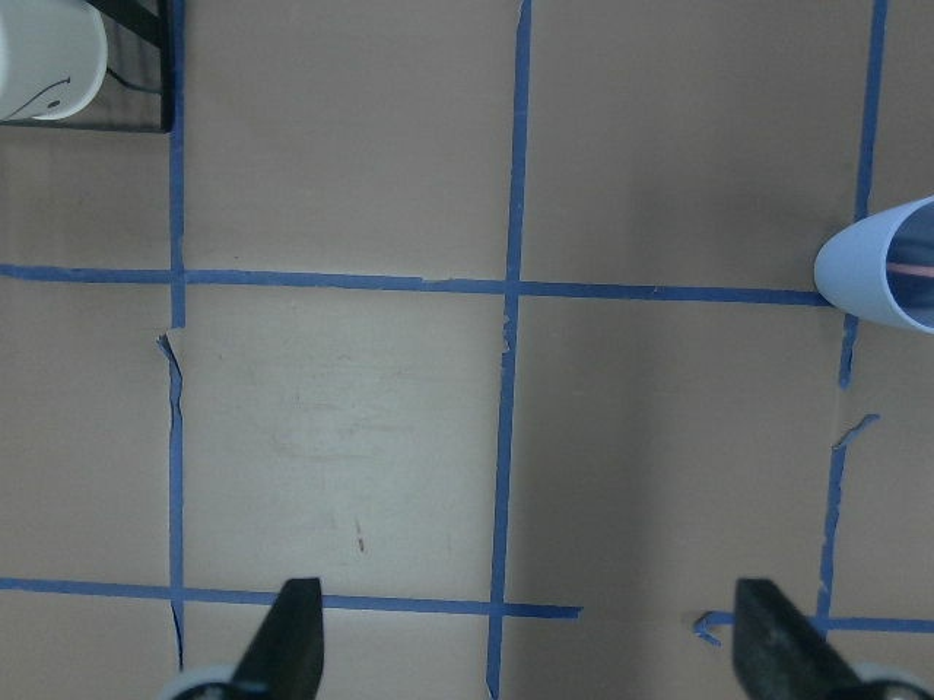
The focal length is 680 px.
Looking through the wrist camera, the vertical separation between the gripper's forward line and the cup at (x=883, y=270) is 8 centimeters up.
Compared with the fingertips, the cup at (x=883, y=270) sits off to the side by 22 centimeters to the right.
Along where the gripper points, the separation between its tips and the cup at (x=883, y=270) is 23 centimeters.
